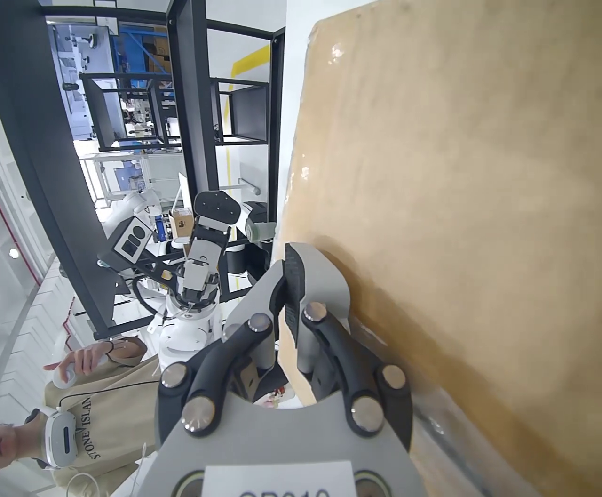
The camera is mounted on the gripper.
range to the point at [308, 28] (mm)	306
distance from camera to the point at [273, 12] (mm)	1356
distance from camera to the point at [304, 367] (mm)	89
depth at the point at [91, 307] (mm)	518
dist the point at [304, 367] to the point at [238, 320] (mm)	32
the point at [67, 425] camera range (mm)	640
